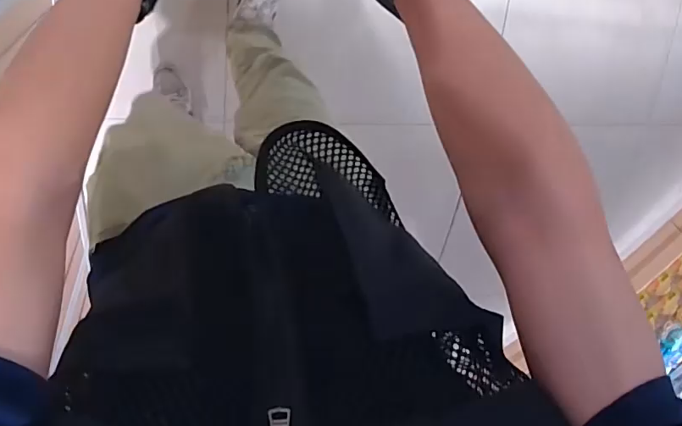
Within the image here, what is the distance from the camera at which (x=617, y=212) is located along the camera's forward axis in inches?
72.66

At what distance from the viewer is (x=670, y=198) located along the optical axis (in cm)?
191.4

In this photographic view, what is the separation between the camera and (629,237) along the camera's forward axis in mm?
1971

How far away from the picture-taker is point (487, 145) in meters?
0.311

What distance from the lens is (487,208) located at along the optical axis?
314mm

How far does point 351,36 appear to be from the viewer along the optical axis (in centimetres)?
112.5
